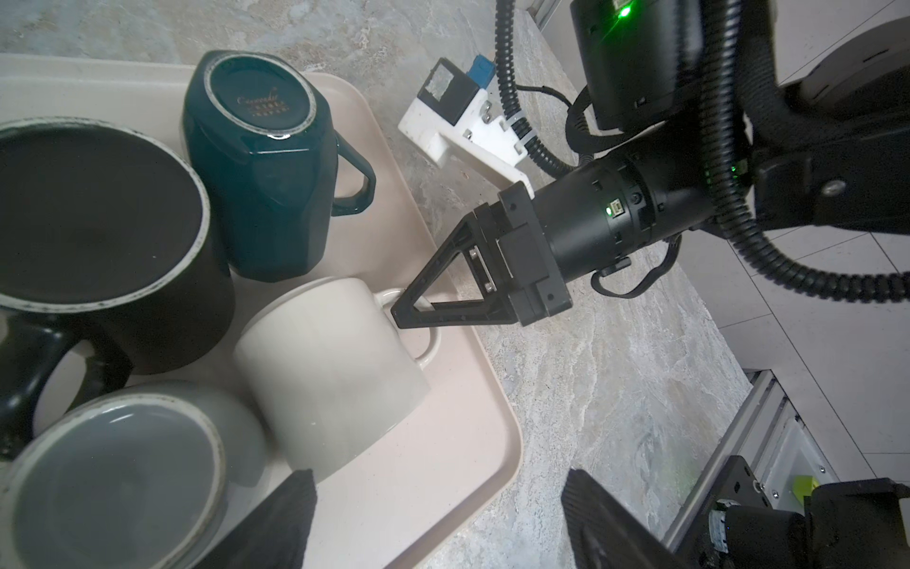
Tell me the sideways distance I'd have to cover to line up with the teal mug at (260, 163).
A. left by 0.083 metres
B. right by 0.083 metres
A. left by 0.083 metres
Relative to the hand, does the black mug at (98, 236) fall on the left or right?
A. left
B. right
A. left
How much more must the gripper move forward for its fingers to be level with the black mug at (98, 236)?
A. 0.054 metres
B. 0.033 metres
A. 0.054 metres
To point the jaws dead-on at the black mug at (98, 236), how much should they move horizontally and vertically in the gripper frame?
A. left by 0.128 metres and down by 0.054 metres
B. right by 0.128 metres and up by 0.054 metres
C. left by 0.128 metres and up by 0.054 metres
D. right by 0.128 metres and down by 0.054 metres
C. left by 0.128 metres and up by 0.054 metres
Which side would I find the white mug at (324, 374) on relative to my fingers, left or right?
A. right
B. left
B. left
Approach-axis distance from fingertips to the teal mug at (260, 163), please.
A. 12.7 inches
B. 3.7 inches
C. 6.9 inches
B. 3.7 inches
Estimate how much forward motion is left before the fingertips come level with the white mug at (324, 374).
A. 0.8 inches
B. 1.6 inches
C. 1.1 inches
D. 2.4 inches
D. 2.4 inches
